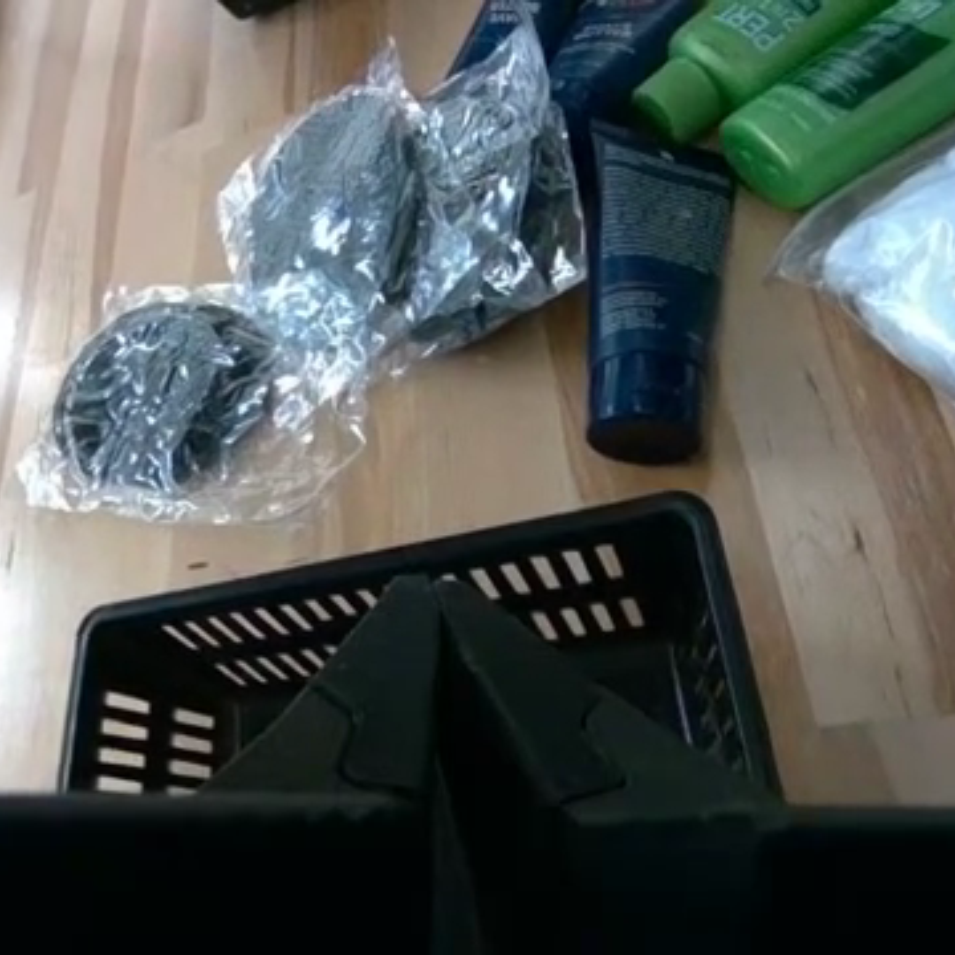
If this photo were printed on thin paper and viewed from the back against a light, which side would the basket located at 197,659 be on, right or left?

right

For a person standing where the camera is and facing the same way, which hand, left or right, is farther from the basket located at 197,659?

right

